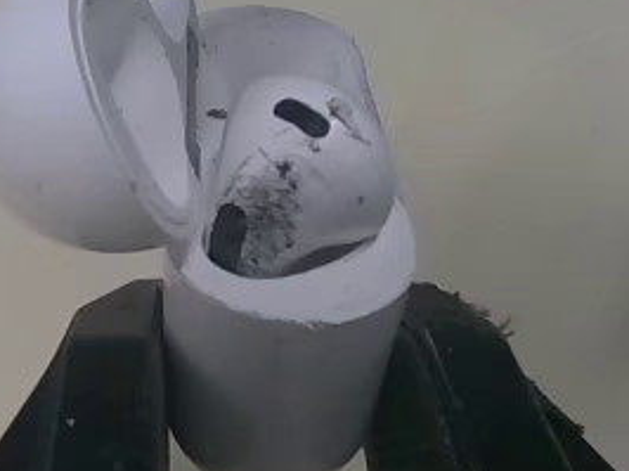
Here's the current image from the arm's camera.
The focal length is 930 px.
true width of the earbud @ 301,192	0.6in
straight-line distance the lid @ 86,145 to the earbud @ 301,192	0.7in
